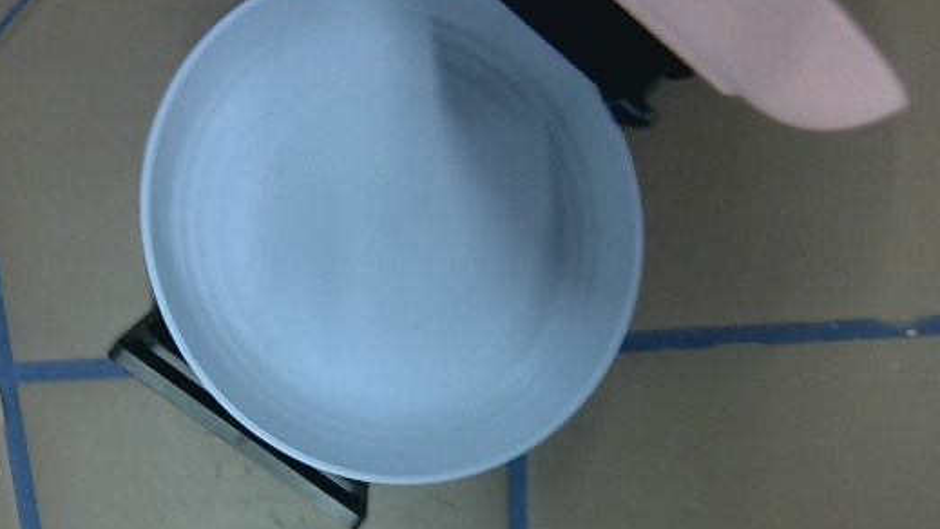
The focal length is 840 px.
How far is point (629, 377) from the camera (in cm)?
40.9
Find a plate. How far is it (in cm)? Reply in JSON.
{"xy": [390, 192], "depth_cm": 36.7}
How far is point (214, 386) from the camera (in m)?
0.321
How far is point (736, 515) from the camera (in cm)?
42.8
